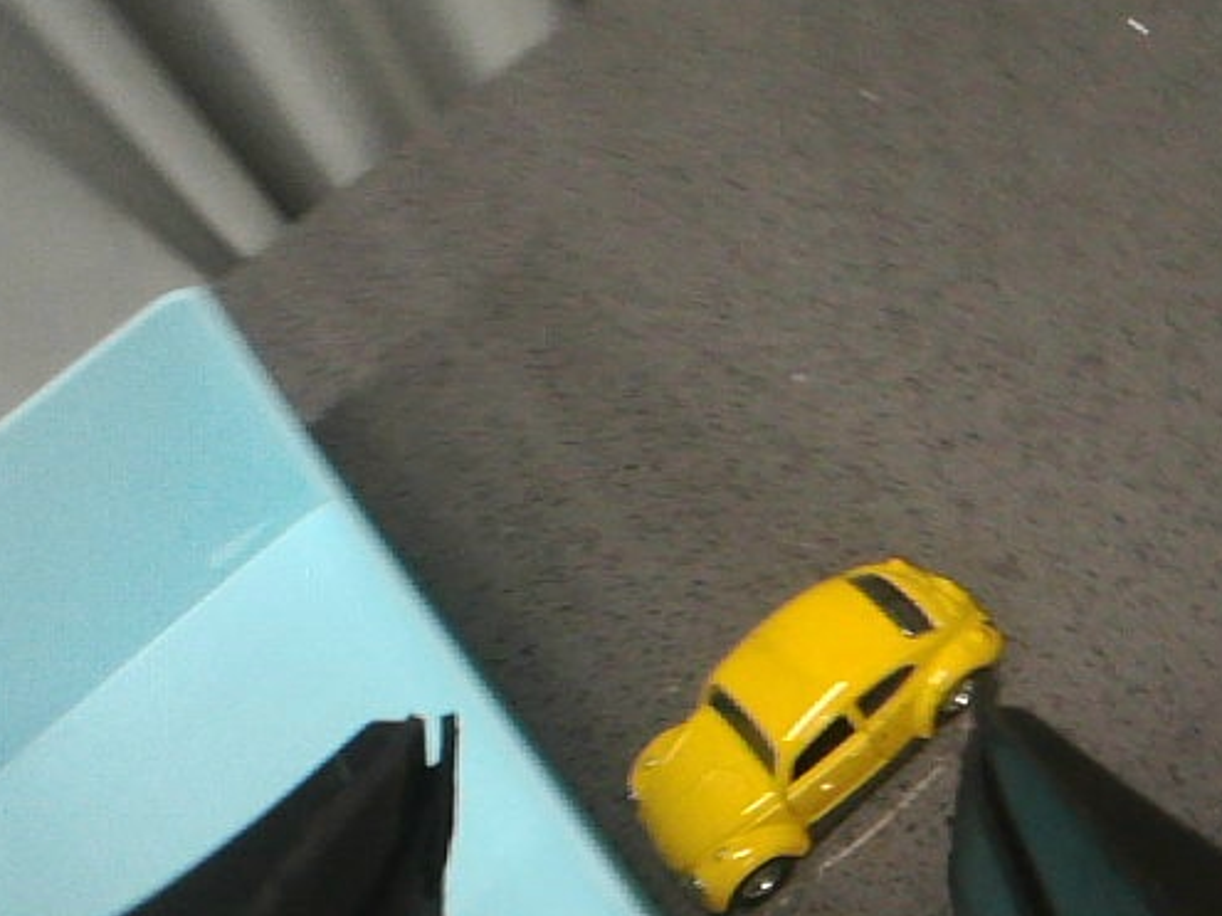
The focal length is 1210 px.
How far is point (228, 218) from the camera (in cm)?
57.8
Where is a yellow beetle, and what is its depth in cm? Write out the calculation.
Pixel: (882, 650)
Edge pixels: (665, 856), (951, 581)
Size in the image = √((951 − 665)² + (856 − 581)²) = 397 px
Physical size ≈ 10.2 cm
Distance = focal length × physical size / size in the image = 1210 × 10.2 / 397 = 31.1 cm
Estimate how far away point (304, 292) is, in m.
0.549
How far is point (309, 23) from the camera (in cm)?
56.1
